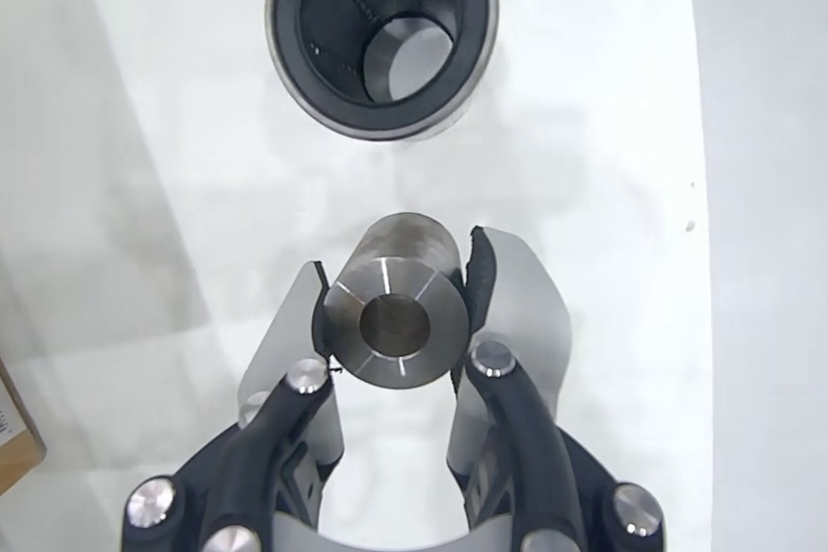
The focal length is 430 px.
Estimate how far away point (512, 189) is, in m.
0.162
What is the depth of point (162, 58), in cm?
16.8
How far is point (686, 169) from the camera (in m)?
0.150
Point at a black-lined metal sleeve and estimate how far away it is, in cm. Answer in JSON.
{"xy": [317, 34], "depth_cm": 10.5}
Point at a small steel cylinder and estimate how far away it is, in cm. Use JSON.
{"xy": [397, 327], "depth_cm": 10.7}
